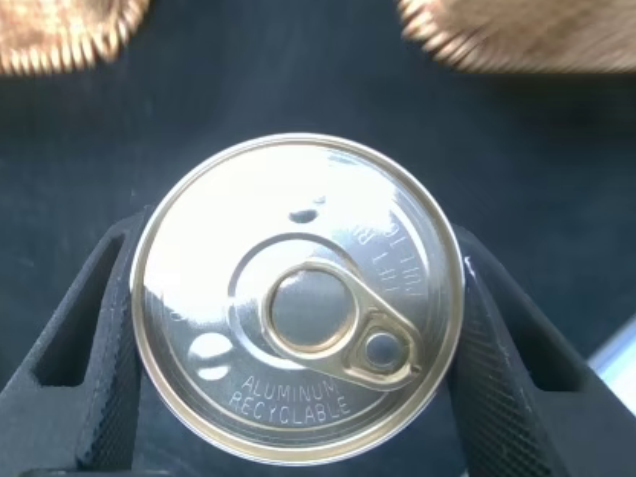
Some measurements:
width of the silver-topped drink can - 70mm.
